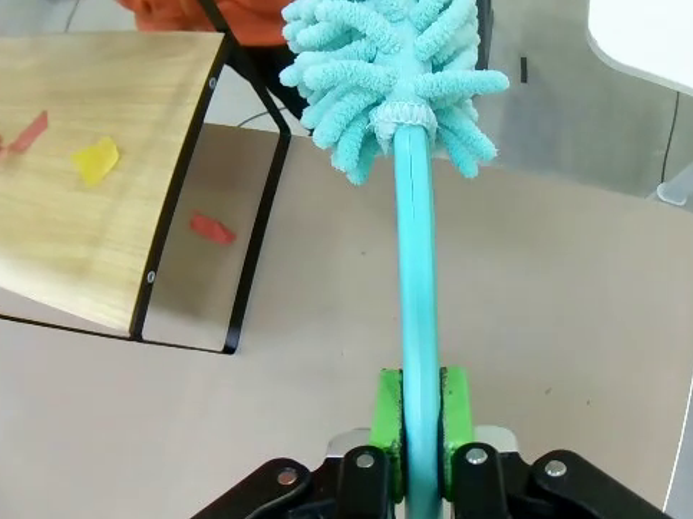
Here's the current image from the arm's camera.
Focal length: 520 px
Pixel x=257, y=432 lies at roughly 42.0cm from the camera.
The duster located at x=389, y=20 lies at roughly 13.3cm from the camera.
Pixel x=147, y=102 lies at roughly 31.1cm from the camera.
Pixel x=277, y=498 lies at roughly 9.5cm from the camera.
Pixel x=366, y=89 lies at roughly 13.4cm from the camera.
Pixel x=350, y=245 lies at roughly 43.7cm from the camera.
